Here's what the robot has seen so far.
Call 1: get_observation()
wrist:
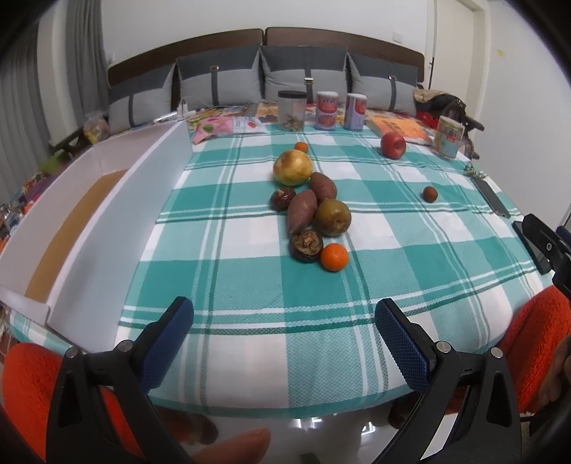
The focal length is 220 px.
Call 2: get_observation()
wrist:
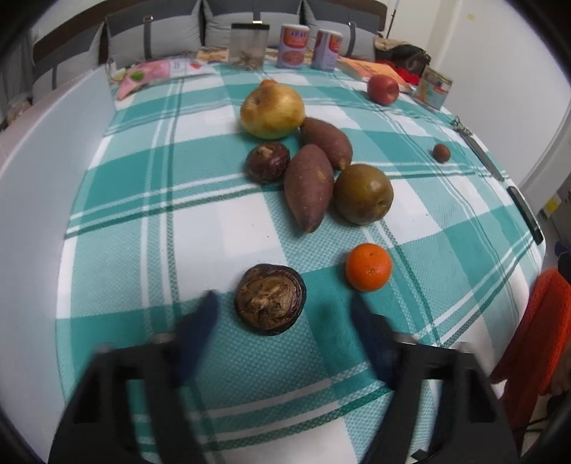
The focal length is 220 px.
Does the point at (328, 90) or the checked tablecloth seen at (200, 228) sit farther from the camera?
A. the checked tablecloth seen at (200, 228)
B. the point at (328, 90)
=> B
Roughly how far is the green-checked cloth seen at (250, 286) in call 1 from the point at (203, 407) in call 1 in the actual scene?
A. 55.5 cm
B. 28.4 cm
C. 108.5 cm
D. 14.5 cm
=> D
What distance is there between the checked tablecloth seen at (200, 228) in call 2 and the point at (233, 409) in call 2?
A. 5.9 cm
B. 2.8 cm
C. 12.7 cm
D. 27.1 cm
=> C
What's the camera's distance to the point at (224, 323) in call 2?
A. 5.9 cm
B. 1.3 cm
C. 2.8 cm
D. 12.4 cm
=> D
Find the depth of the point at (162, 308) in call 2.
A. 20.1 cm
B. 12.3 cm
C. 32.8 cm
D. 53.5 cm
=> B
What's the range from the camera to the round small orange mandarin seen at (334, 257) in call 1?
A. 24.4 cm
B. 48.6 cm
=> A
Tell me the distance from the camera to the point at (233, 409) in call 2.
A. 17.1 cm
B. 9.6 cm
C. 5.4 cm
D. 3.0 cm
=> B
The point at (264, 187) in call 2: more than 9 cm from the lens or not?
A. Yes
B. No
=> A
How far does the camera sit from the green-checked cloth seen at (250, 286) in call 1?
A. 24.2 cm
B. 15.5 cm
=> A
